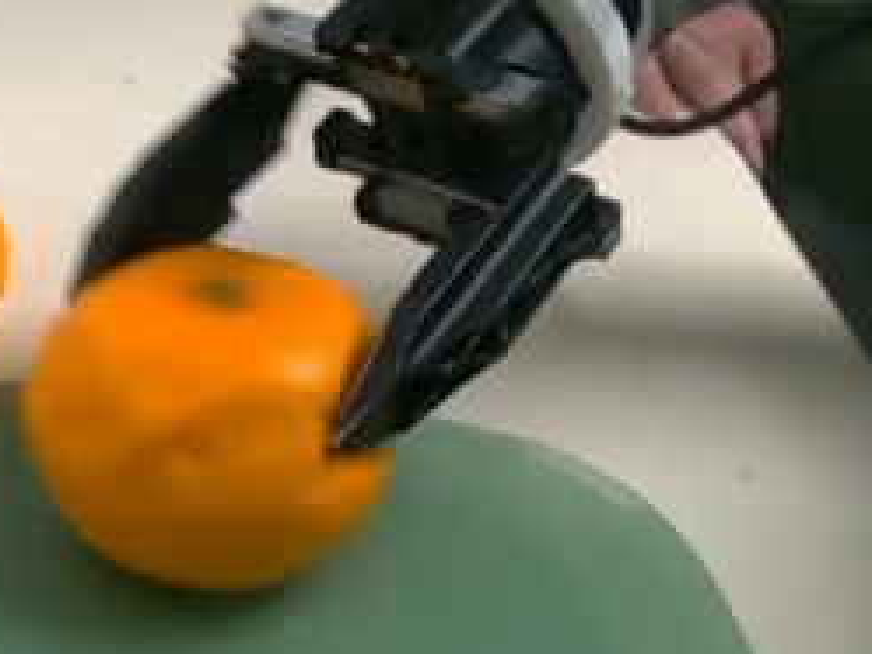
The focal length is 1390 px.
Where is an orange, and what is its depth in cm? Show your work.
Location: (187, 386)
Edge pixels: (174, 253), (234, 587)
Apparent size = sqrt((234 - 174)^2 + (587 - 253)^2) = 339 px
Real size ≈ 6.8 cm
Depth = focal length * real size / apparent size = 1390 * 6.8 / 339 = 27.9 cm
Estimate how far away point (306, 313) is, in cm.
27.5
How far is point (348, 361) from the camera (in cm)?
27.1
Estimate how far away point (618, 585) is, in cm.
29.4
